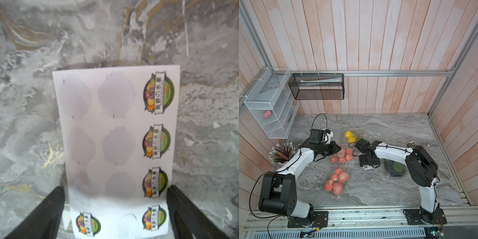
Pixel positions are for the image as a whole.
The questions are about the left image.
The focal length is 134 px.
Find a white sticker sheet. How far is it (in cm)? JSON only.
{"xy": [117, 144], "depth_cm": 8.7}
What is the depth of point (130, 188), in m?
0.094
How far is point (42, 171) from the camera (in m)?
0.094
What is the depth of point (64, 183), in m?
0.096
